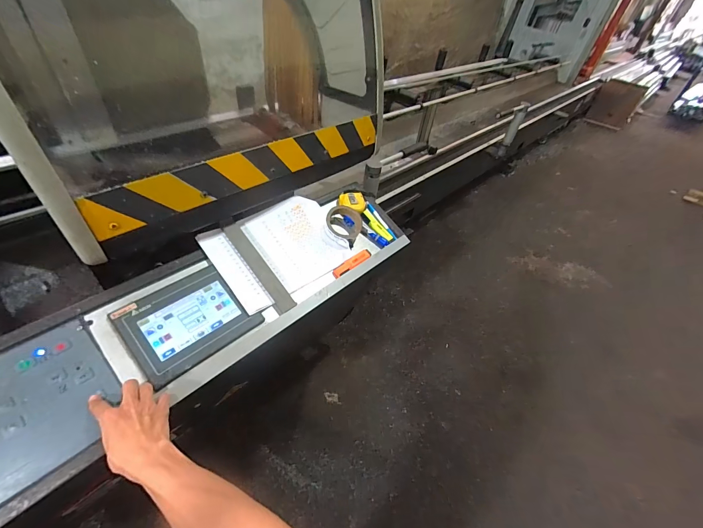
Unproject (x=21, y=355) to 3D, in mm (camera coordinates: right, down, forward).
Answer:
(-509, 141, 488)

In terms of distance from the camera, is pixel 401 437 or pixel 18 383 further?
pixel 401 437

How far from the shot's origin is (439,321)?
187.3 cm

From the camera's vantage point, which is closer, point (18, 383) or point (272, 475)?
point (18, 383)

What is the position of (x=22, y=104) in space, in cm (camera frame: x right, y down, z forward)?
(-76.1, -36.9, 73.4)

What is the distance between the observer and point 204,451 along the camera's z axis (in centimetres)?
121.9

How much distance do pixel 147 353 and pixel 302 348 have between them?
1.13 meters

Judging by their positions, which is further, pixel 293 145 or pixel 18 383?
pixel 293 145

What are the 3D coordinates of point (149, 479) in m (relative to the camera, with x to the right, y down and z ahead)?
(-0.235, 0.250, 0.369)

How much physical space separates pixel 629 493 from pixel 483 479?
0.59m

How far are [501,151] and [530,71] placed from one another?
0.54m

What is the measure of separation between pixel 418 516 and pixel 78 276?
5.499 ft

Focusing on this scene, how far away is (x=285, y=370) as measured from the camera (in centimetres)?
152.5

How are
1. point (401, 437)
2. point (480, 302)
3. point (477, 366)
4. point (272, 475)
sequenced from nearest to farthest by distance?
1. point (272, 475)
2. point (401, 437)
3. point (477, 366)
4. point (480, 302)

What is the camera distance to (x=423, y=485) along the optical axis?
50.11 inches

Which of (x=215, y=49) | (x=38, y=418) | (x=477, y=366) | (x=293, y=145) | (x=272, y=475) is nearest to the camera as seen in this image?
(x=38, y=418)

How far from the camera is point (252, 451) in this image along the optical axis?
1280 mm

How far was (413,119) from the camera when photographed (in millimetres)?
2484

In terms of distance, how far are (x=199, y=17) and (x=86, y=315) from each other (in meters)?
2.40

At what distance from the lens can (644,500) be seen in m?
1.24

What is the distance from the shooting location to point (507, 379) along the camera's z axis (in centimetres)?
163.2

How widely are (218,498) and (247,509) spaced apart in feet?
0.12

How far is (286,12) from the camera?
881mm
